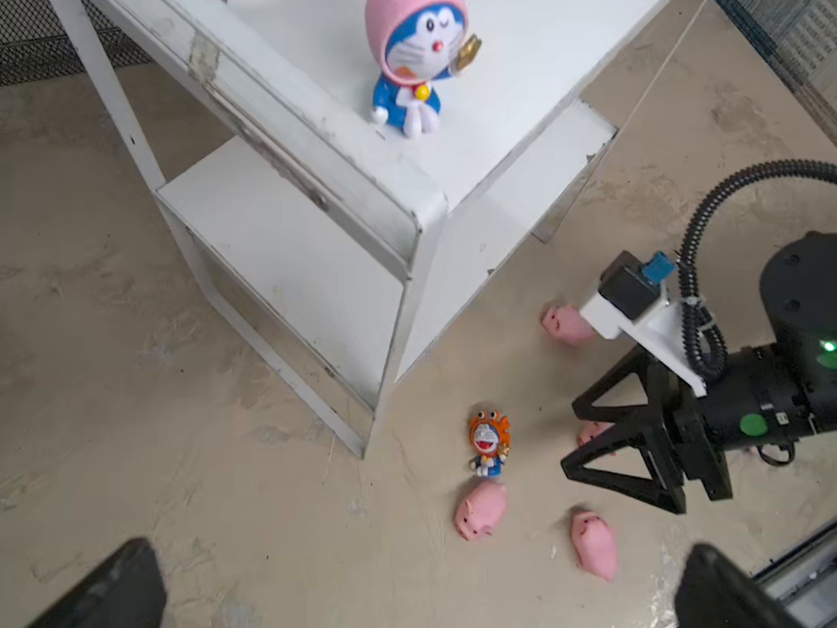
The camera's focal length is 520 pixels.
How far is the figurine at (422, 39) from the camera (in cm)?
14.6
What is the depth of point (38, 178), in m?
0.516
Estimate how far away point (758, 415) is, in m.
0.320
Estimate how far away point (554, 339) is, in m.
0.518
